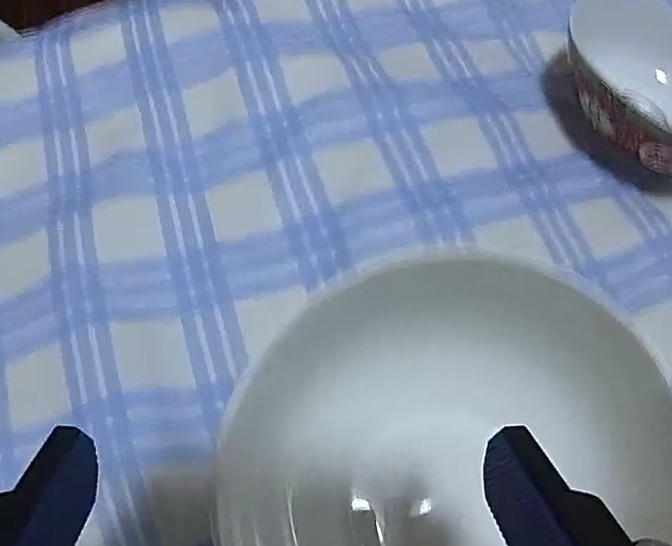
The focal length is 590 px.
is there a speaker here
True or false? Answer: False.
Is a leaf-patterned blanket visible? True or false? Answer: False.
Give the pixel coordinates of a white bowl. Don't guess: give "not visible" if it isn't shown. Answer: (x=452, y=488)
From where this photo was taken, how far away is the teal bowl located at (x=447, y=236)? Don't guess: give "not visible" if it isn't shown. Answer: not visible
